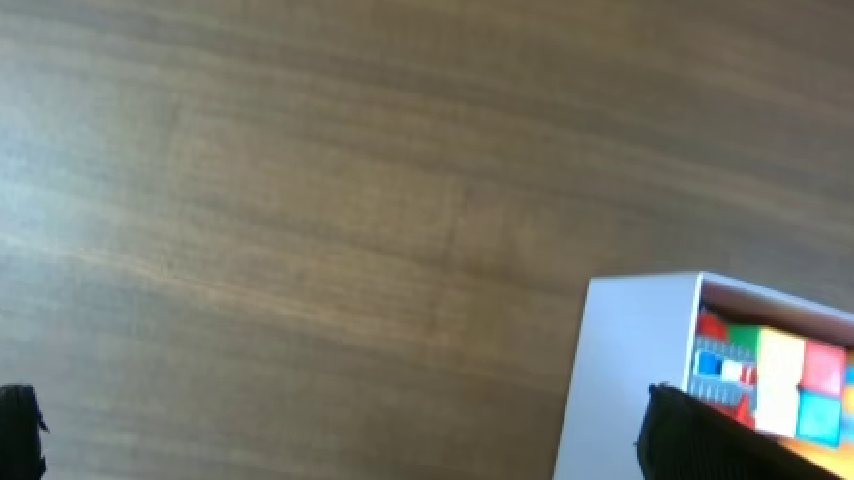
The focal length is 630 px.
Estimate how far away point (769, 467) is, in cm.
6.8
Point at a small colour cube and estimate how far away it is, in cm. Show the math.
Pixel: (818, 428)
Endpoints: (816, 442), (822, 396)
Apparent size = sqrt((822 - 816)^2 + (442 - 396)^2) = 46 px
True size ≈ 2.3 cm
Distance = focal length * true size / apparent size = 630 * 2.3 / 46 = 31.5 cm
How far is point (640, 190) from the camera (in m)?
0.372
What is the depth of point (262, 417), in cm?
32.0
